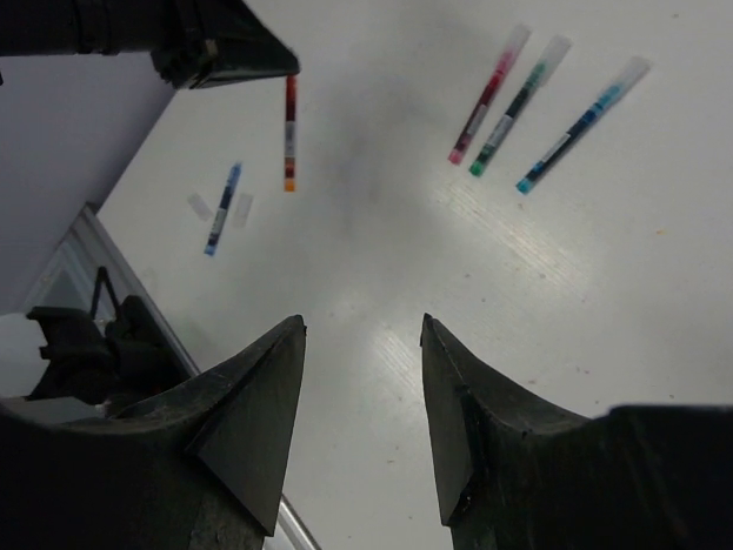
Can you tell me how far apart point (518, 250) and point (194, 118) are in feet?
1.528

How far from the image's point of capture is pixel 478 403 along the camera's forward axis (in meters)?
0.081

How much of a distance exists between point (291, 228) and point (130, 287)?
0.263m

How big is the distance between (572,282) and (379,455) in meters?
0.227

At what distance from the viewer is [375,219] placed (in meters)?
0.462

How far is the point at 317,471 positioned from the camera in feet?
1.466

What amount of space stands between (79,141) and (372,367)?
0.522 meters

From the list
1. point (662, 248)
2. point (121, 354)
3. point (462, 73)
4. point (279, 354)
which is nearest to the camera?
point (279, 354)

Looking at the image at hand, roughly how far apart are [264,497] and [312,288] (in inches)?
15.21

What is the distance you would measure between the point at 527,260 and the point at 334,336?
0.198 m

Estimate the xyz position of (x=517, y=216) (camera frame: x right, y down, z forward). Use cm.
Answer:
(13.1, -5.1, 39.7)

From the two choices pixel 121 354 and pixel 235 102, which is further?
pixel 235 102

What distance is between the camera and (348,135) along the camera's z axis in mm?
495

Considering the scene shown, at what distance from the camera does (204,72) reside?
325 mm

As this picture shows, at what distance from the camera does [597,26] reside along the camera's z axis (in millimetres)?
390

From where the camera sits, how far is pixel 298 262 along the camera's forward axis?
49.9 centimetres

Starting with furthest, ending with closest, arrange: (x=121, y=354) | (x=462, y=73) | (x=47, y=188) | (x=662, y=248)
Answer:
1. (x=47, y=188)
2. (x=121, y=354)
3. (x=462, y=73)
4. (x=662, y=248)

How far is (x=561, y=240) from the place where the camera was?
1.234 ft

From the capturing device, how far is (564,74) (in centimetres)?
39.7

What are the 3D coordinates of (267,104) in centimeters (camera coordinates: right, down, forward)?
(-12.0, -20.8, 55.9)

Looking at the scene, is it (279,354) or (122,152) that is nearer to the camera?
(279,354)

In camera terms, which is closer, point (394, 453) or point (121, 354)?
point (394, 453)

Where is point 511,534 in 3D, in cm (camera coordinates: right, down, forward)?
(2.0, 3.6, 6.3)
